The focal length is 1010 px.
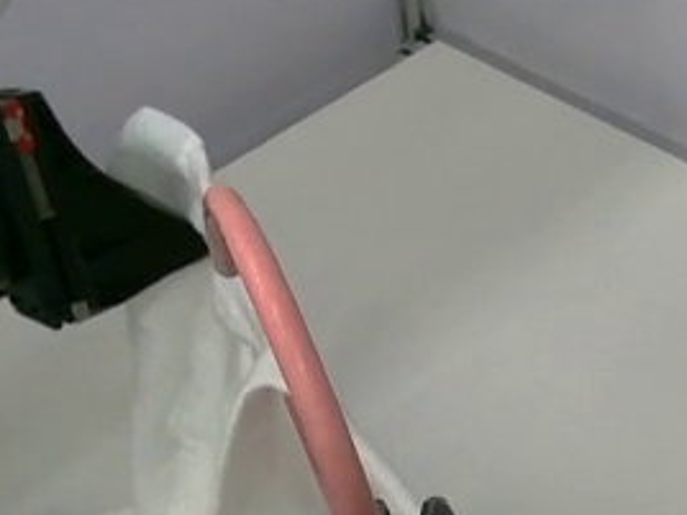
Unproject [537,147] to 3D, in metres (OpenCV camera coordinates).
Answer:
(0.178, -0.100, 0.925)

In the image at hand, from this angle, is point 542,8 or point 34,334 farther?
point 542,8

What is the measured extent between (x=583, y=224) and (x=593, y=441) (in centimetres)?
22.9

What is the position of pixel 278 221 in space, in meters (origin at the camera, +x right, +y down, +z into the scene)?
(-0.055, -0.029, 0.898)

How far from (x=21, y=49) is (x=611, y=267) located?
20.26 inches

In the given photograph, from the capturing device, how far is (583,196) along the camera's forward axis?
0.867 metres

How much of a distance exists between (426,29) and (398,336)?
1.570 feet

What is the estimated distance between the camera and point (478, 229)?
2.795 ft

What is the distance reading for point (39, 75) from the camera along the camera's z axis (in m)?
0.895

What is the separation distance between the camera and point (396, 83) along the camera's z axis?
1036 millimetres

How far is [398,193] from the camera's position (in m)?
0.902

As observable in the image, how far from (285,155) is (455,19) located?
26.2 cm

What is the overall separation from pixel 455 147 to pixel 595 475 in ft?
1.268

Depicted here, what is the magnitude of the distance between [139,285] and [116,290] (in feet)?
0.042

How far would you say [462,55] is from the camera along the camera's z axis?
105.7 cm

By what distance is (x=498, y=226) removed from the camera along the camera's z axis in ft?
2.792

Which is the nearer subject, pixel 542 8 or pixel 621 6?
pixel 621 6

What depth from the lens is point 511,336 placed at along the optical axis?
75.6 centimetres

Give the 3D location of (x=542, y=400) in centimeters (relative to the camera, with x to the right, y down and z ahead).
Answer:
(14.2, 10.3, 70.5)

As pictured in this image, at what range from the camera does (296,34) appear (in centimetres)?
105.0
